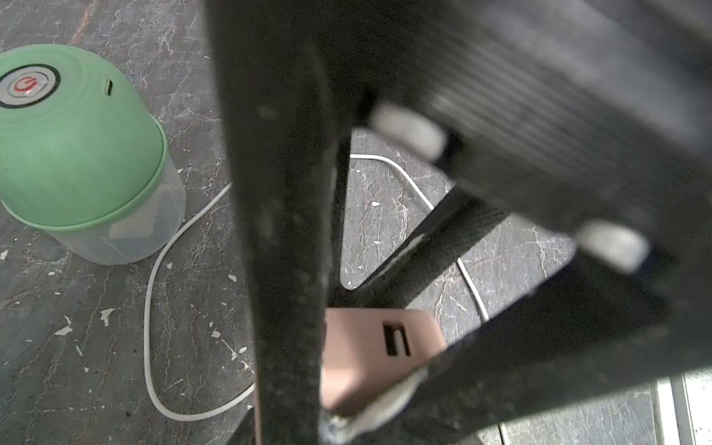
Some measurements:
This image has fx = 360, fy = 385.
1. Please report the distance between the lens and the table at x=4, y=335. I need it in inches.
8.8 in
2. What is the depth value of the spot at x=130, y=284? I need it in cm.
24.5 cm
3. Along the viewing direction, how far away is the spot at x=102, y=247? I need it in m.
0.223 m
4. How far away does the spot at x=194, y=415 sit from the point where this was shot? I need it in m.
0.209 m
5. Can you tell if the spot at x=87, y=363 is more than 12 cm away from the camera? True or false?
true
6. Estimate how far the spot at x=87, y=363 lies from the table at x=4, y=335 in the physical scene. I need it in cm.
5.8 cm
